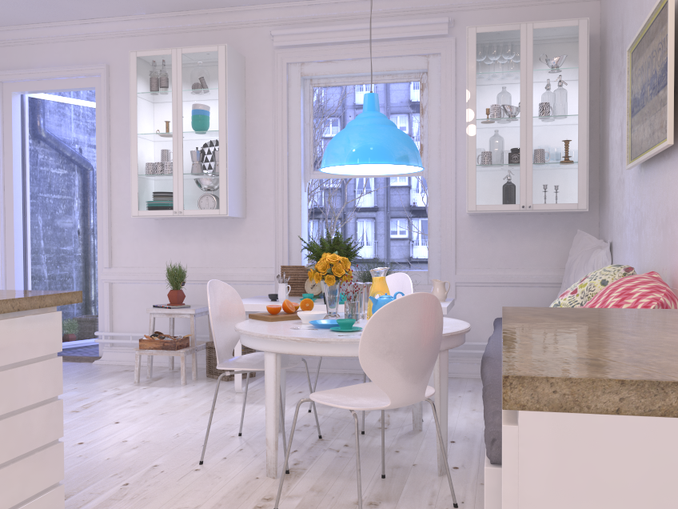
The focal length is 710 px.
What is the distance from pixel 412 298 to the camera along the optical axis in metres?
2.49

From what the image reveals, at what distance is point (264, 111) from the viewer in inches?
227

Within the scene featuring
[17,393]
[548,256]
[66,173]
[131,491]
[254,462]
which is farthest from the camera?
[66,173]

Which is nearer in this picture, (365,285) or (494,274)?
(365,285)

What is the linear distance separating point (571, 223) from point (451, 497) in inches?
118

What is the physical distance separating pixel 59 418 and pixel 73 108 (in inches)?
200

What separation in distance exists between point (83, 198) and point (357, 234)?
3.42 metres

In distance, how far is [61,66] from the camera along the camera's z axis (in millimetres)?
6123

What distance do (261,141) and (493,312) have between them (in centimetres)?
229

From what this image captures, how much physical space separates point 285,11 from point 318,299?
2.36m

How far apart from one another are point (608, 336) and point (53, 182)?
21.0 feet

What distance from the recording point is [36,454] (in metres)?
2.42

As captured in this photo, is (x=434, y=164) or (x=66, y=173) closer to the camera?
(x=434, y=164)

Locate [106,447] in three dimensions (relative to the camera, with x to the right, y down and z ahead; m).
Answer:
(-1.17, 0.97, 3.54)

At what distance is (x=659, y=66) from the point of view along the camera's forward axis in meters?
2.95

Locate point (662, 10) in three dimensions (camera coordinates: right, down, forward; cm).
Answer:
(131, -99, 290)

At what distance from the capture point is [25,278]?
653cm

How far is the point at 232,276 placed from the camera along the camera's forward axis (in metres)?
5.83

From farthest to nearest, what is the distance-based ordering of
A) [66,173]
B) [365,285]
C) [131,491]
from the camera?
[66,173] → [365,285] → [131,491]

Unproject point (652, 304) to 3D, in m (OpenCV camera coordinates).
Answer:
(1.13, 0.18, 2.55)

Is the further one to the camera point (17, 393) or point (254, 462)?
point (254, 462)

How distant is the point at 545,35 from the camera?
4893 mm

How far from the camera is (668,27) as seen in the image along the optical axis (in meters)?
2.78
